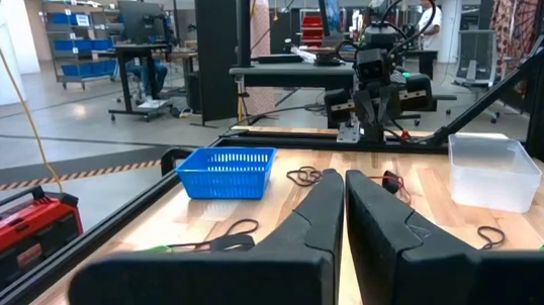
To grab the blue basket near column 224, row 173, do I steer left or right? Left.
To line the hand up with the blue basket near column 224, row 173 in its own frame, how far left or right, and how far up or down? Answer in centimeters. 15.5 cm left; 19.5 cm down.
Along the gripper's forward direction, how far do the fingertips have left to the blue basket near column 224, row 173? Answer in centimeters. 37.1 cm.
